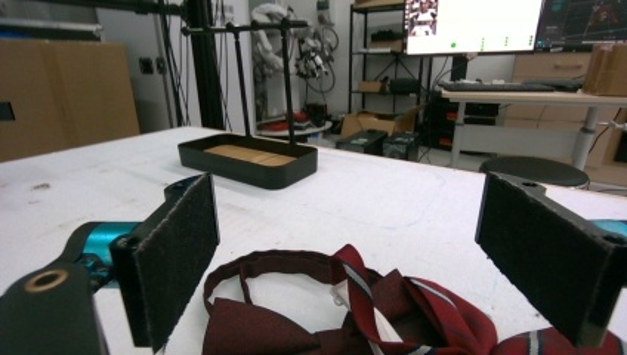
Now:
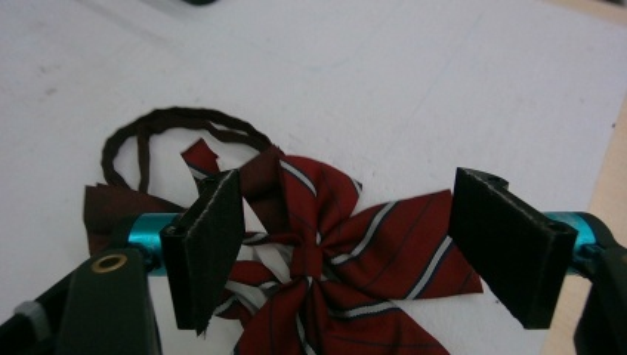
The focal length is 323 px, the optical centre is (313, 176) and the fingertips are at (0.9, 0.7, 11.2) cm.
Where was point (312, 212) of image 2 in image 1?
[467, 327]
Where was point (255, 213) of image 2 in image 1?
[395, 330]
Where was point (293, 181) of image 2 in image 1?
[435, 298]
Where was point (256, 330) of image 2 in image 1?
out of view
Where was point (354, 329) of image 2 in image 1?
out of view
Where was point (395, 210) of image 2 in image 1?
[543, 338]
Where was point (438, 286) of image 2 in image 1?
out of view
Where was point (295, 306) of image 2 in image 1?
out of view
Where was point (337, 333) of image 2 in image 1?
out of view
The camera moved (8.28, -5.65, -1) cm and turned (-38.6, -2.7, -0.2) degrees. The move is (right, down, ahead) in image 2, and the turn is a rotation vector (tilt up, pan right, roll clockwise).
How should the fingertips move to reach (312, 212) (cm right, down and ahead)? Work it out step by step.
Same point in image 1: (467, 327)
Lens distortion: small
Without the rotation = (467, 327) rotated by (38.6, 2.7, 0.2) degrees = (475, 99)
Parallax in x = 475 - 312 = 163 px
Pixels from centre = 475 - 313 = 162 px
Depth = (focal length × move right - pixels from centre × move ahead) / parallax = (323 × 8.28 - 162 × (-1)) / 163 = (2674.44 - (-162)) / 163 = 2836.44 / 163 = 17.4 cm
Right of the camera = (x - centre x) × depth / focal length = (312 - 313) × 17.4 / 323 = -0.1 cm
Down from the camera = (y - centre y) × depth / focal length = (212 - 176) × 17.4 / 323 = 1.9 cm
Offset = (right, down, depth) - fingertips = (-0.1, 1.9, 17.4) - (0.9, 0.7, 11.2) = (-1.0, 1.2, 6.2) cm
Between the fingers? no
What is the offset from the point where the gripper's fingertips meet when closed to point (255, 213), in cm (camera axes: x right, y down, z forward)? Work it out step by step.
Same point in image 1: (395, 330)
Lens distortion: small
Without the rotation = (395, 330) rotated by (38.6, 2.7, 0.2) degrees = (405, 101)
Parallax in x = 405 - 255 = 150 px
Pixels from centre = 405 - 313 = 92 px
Depth = (focal length × move right - pixels from centre × move ahead) / parallax = (323 × 8.28 - 92 × (-1)) / 150 = (2674.44 - (-92)) / 150 = 2766.44 / 150 = 18.4 cm
Right of the camera = (x - centre x) × depth / focal length = (255 - 313) × 18.4 / 323 = -3.3 cm
Down from the camera = (y - centre y) × depth / focal length = (213 - 176) × 18.4 / 323 = 2.1 cm
Offset = (right, down, depth) - fingertips = (-3.3, 2.1, 18.4) - (0.9, 0.7, 11.2) = (-4.2, 1.4, 7.2) cm
Between the fingers? no
